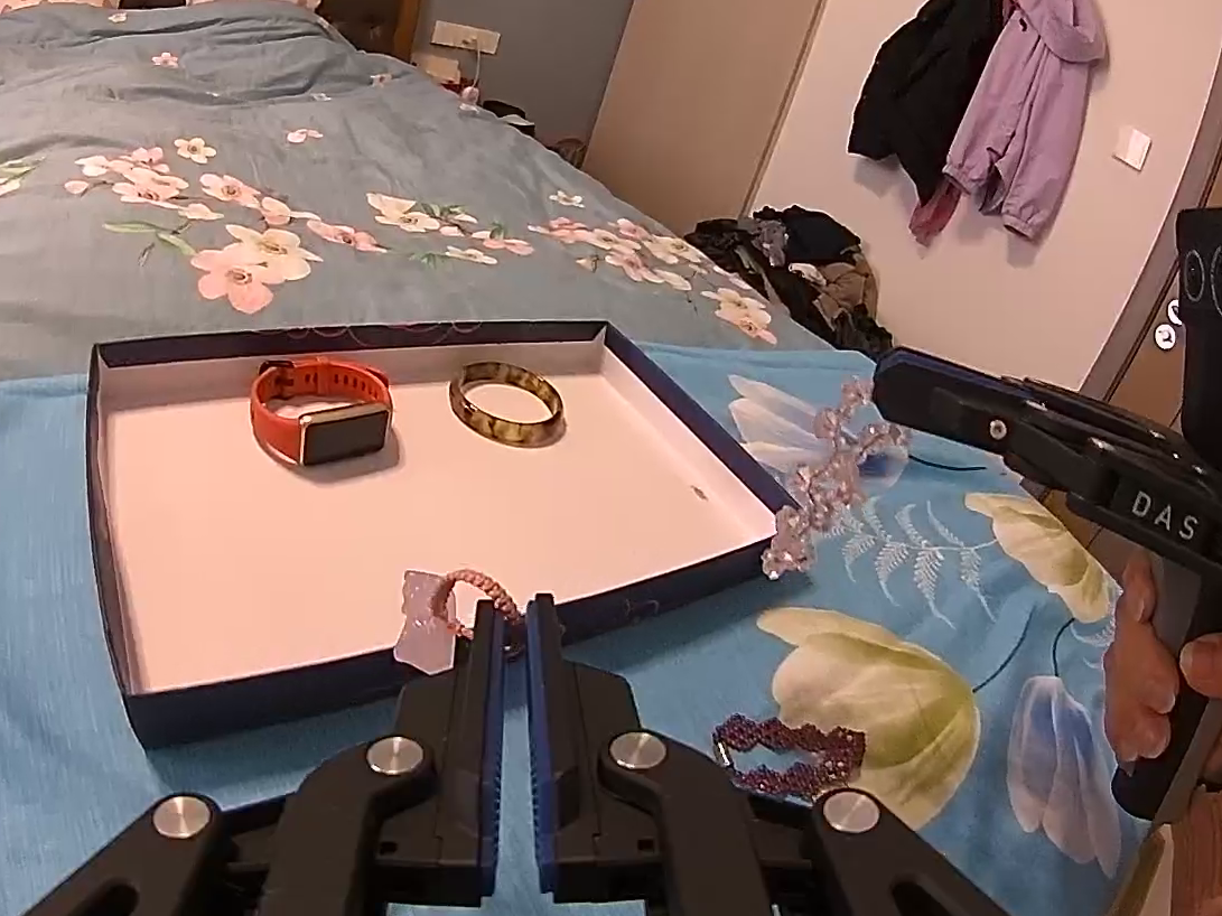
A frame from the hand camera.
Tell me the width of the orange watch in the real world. 62 millimetres
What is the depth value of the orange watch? 295 millimetres
